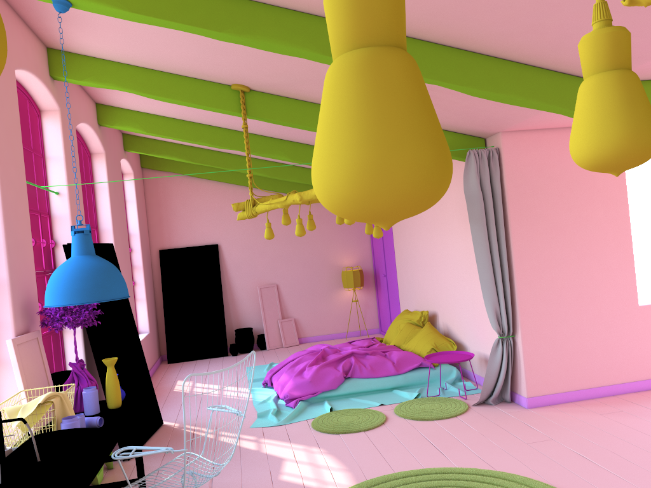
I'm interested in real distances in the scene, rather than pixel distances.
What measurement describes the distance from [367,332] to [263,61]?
7.26m

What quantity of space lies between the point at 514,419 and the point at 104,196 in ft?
19.5

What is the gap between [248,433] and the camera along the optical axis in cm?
603

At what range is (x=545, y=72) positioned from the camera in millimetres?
4187

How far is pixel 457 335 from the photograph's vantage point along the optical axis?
7670 mm

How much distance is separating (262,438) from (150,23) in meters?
4.05

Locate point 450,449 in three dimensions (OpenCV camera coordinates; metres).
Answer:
(1.11, 1.77, 5.02)

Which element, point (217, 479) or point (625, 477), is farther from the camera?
point (217, 479)

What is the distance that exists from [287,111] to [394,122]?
18.8 feet

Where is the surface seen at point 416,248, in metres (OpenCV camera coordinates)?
(1.45, -0.04, 9.03)

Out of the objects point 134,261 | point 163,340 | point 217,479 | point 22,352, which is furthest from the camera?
point 163,340

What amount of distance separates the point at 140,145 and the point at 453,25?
270 inches

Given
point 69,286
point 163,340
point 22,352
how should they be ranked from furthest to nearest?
point 163,340 > point 22,352 > point 69,286

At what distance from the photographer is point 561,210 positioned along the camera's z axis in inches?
238

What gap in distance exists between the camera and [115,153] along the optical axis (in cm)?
854

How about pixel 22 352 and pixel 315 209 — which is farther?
pixel 315 209

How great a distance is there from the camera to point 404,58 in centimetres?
38

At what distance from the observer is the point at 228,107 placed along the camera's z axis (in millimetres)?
5806

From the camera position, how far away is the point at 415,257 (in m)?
9.10

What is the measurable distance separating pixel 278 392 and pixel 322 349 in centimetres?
112

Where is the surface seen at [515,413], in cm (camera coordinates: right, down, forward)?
(197, 168, 583)

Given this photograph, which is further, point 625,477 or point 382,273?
point 382,273

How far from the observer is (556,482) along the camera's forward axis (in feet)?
13.7
